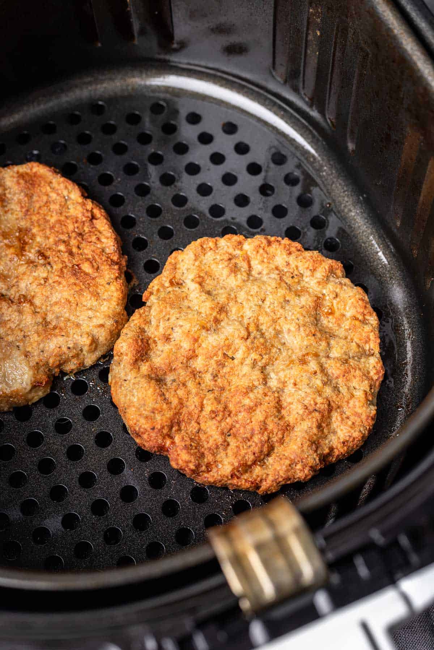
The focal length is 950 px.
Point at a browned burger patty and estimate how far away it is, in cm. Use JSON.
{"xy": [249, 363], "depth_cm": 35.1}
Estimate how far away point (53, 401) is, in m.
0.366
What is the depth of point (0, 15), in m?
0.398
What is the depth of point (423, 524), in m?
0.274
